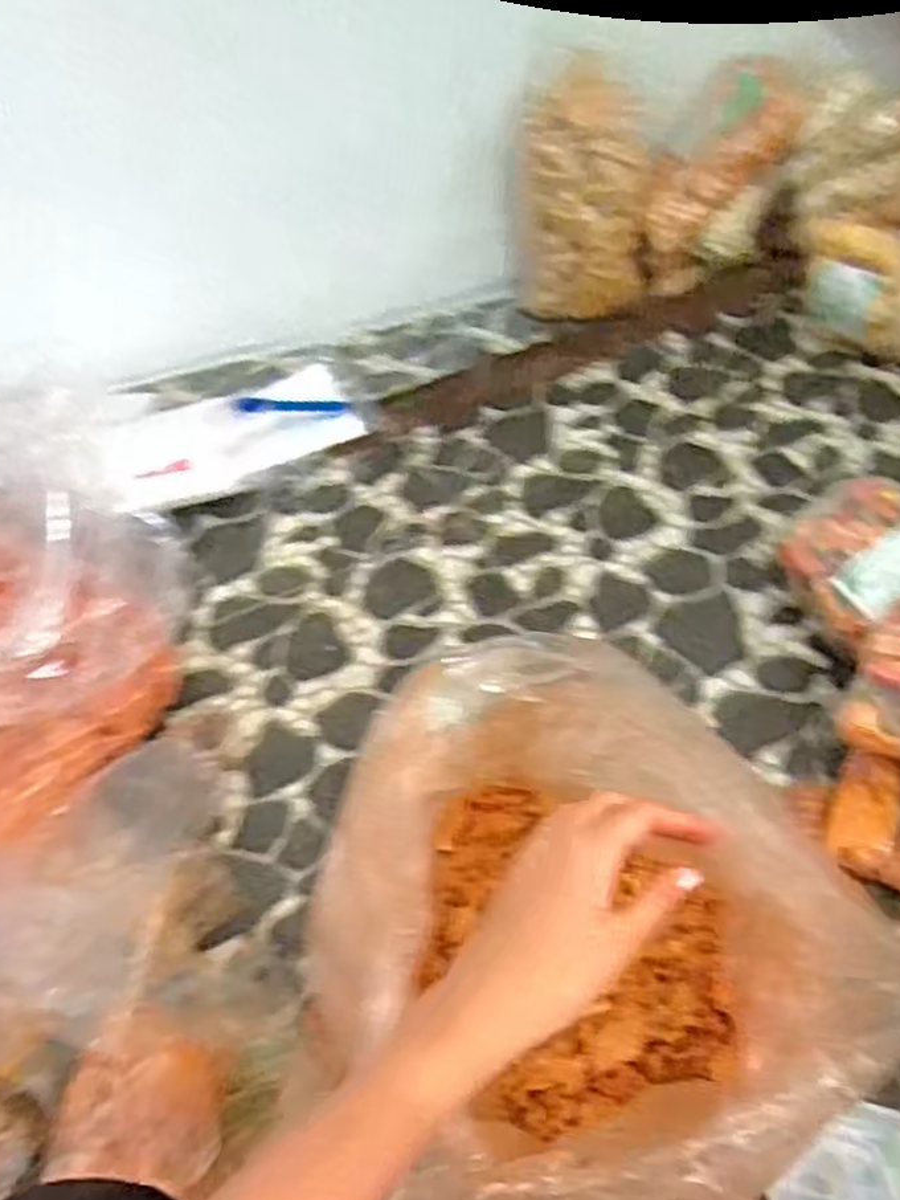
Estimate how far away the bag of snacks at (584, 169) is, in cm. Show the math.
Endpoints: (587, 51), (580, 319)
Actual size ≈ 35.5 cm
Size in pixels = √((587 - 580)² + (319 - 51)²) = 268 px
Focal length ≈ 910 px
Depth = focal length × actual size / size in pixels = 910 × 35.5 / 268 = 120.5 cm
